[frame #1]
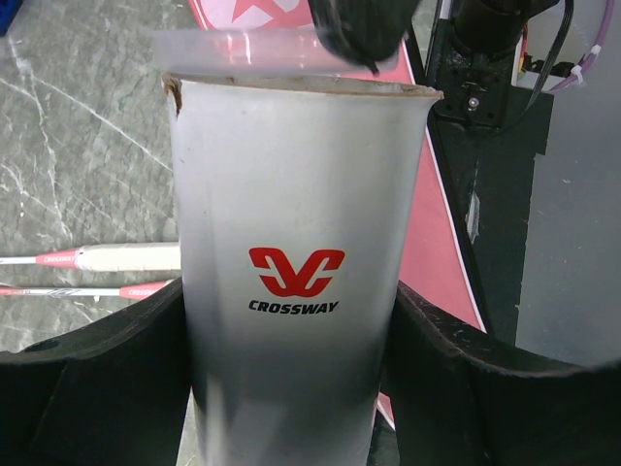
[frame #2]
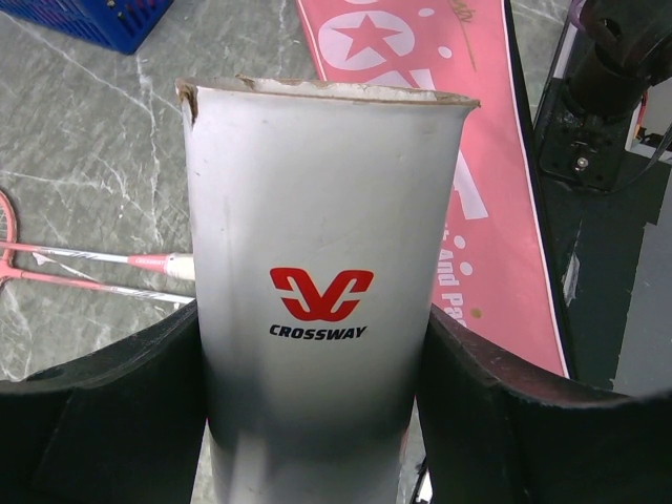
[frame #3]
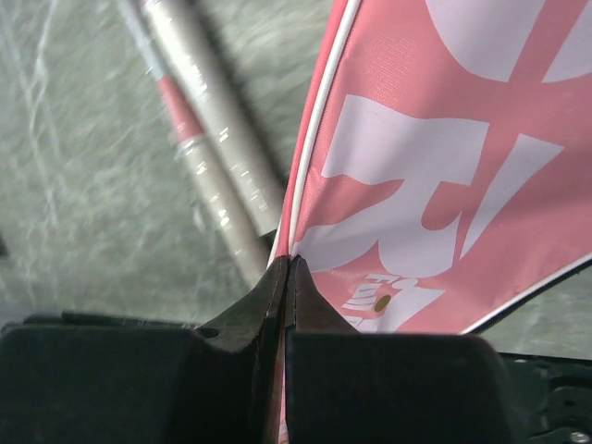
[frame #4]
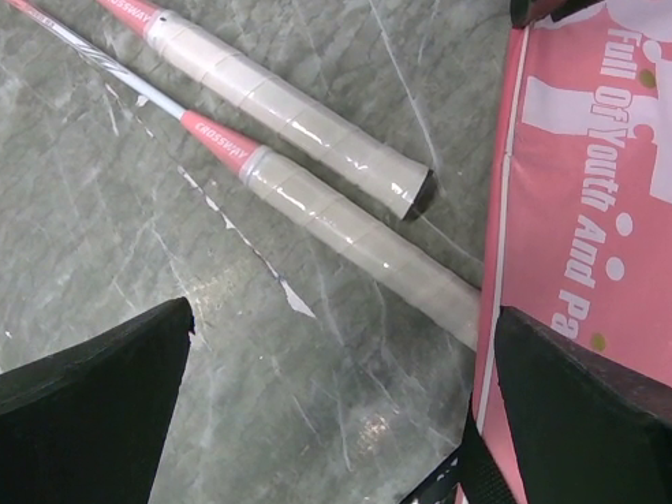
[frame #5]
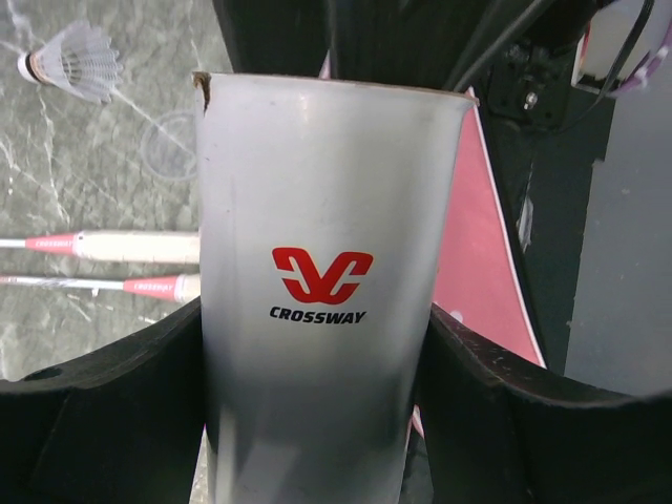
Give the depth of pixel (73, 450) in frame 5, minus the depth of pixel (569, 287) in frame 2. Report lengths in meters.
-0.289 metres
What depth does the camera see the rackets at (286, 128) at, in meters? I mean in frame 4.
0.274 metres
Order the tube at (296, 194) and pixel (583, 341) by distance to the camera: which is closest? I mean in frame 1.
The tube at (296, 194)
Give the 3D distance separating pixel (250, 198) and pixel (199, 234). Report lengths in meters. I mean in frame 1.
0.018 metres
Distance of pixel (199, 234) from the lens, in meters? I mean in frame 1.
0.085 metres
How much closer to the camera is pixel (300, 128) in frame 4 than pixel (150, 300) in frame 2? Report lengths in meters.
0.118 metres
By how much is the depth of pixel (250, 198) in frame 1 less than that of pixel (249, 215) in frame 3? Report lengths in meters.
0.196 metres
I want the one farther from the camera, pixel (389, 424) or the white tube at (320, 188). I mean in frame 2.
Pixel (389, 424)
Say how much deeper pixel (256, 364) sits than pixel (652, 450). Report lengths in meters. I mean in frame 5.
0.053 metres
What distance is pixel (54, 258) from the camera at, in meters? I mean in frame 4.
0.290 metres
